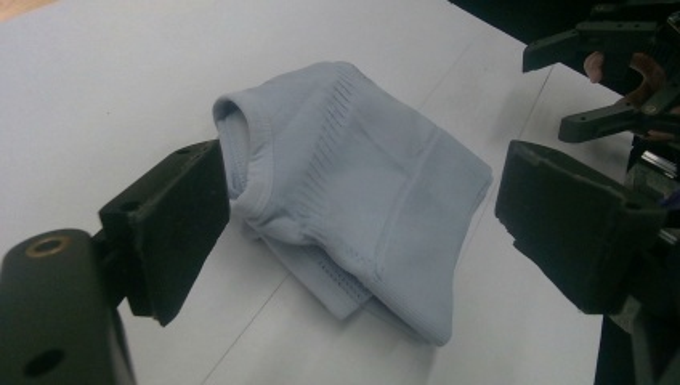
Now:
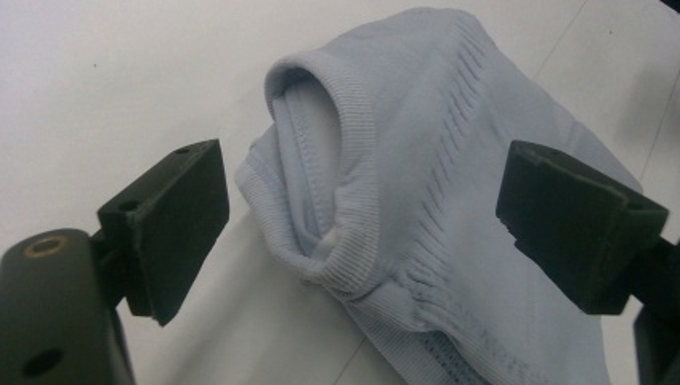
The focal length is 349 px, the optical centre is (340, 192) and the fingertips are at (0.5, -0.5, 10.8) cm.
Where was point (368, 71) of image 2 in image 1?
[269, 100]
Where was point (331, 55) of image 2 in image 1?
[248, 93]
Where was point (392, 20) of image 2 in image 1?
[298, 71]
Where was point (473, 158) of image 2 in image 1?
[349, 149]
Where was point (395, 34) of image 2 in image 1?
[293, 79]
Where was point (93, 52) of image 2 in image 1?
[107, 105]
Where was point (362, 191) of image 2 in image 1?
[263, 163]
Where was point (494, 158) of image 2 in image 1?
[366, 149]
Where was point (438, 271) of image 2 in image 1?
[316, 211]
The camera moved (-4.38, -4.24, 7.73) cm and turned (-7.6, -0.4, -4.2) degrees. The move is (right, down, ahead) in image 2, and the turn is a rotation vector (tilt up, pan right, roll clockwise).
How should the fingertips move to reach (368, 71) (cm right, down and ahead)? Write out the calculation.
Same point in image 1: (269, 100)
Lens distortion: small
With the camera's turn undone = (269, 100) rotated by (7.6, 0.4, 4.2) degrees = (277, 43)
Parallax in x = 277 − 368 = -91 px
Pixels from centre = 277 − 340 = -63 px
Depth = (focal length × move right − pixels from centre × move ahead) / parallax = (349 × (-4.38) − (-63) × 7.73) / (-91) = (-1528.62 − (-486.99)) / (-91) = -1041.63 / (-91) = 11.4 cm
Right of the camera = (x − centre x) × depth / focal length = (368 − 340) × 11.4 / 349 = 0.9 cm
Down from the camera = (y − centre y) × depth / focal length = (71 − 192) × 11.4 / 349 = -4.0 cm
From the fingertips = (right, down, depth) − fingertips = (0.9, -4.0, 11.4) − (0.5, -0.5, 10.8) = (0.4, -3.5, 0.6) cm
Between the fingers? no
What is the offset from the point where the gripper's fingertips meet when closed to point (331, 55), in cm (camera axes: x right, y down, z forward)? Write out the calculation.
Same point in image 1: (248, 93)
Lens distortion: small
With the camera's turn undone = (248, 93) rotated by (7.6, 0.4, 4.2) degrees = (256, 34)
Parallax in x = 256 − 331 = -75 px
Pixels from centre = 256 − 340 = -84 px
Depth = (focal length × move right − pixels from centre × move ahead) / parallax = (349 × (-4.38) − (-84) × 7.73) / (-75) = (-1528.62 − (-649.32)) / (-75) = -879.3 / (-75) = 11.7 cm
Right of the camera = (x − centre x) × depth / focal length = (331 − 340) × 11.7 / 349 = -0.3 cm
Down from the camera = (y − centre y) × depth / focal length = (55 − 192) × 11.7 / 349 = -4.6 cm
From the fingertips = (right, down, depth) − fingertips = (-0.3, -4.6, 11.7) − (0.5, -0.5, 10.8) = (-0.8, -4.1, 0.9) cm
Between the fingers? no
